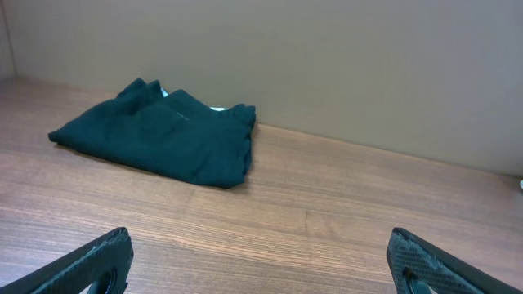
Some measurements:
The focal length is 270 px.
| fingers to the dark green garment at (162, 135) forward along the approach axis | 0.326 m. |
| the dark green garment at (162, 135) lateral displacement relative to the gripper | Left 0.163 m. |
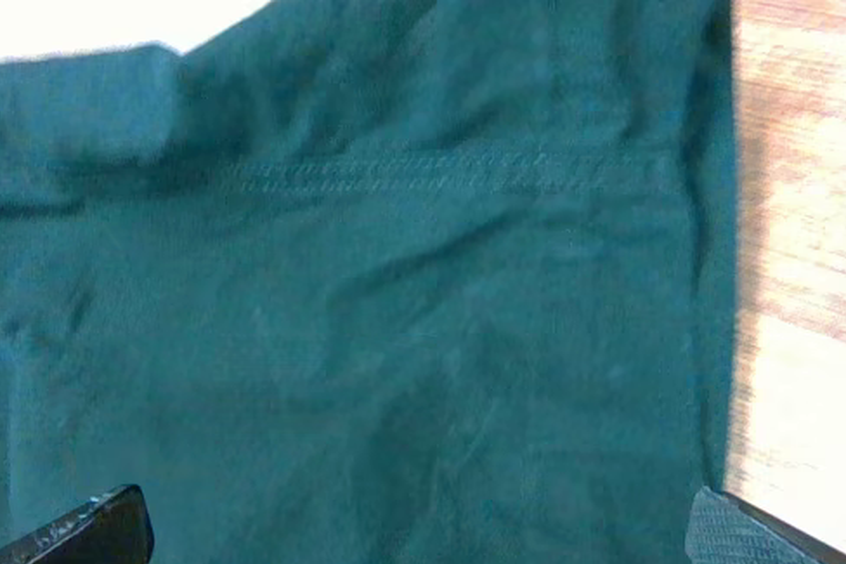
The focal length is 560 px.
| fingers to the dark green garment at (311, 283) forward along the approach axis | 0.124 m. |
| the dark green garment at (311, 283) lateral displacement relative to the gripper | Left 0.046 m. |
